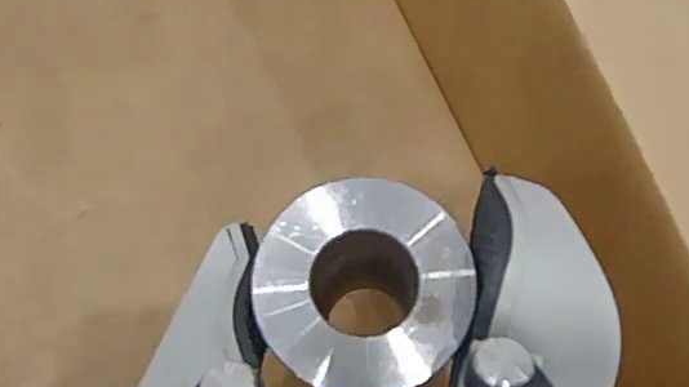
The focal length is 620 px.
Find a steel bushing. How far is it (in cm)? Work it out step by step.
Pixel: (363, 357)
Edges: (252, 289), (476, 289)
Apparent span = 476 − 252 = 224 px
Physical span ≈ 4.0 cm
Distance from the camera = focal length × physical span ÷ apparent span = 620 × 4.0 ÷ 224 = 11.1 cm
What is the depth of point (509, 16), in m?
0.140
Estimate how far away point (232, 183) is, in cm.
17.6
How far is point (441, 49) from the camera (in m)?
0.175
